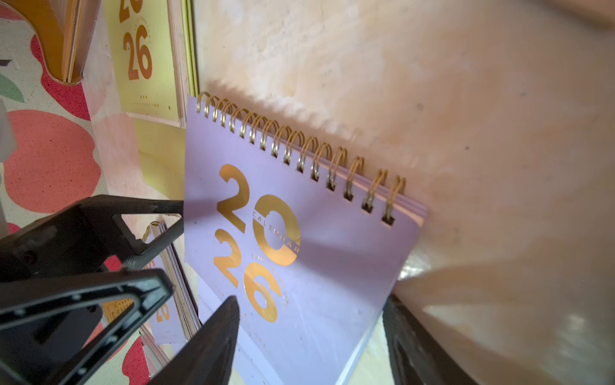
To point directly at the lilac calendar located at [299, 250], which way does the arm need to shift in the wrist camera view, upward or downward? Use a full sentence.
To be aimed dead at the lilac calendar located at [299, 250], I should move in my camera view up.
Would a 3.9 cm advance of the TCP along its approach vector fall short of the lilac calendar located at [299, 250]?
No
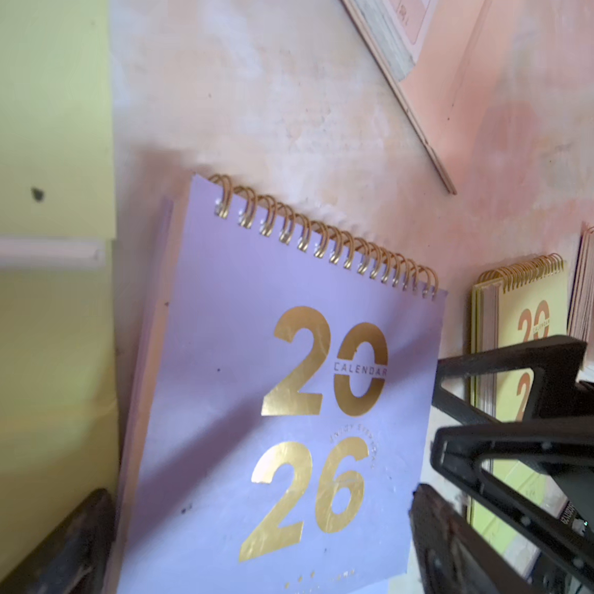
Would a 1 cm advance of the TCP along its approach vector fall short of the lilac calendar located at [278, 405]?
Yes
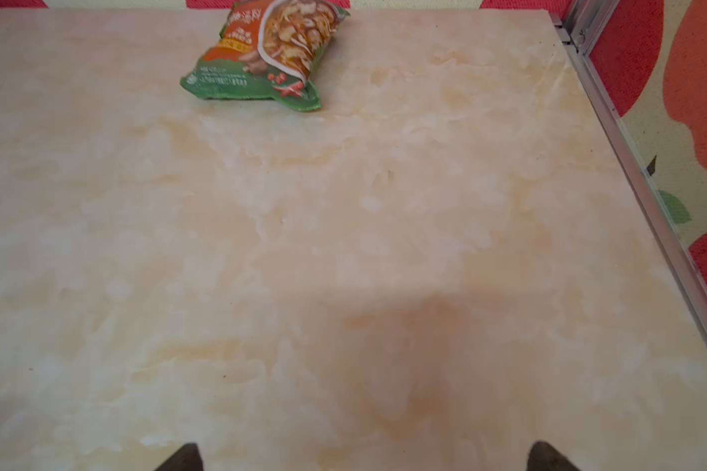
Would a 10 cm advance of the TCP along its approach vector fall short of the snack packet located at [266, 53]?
Yes
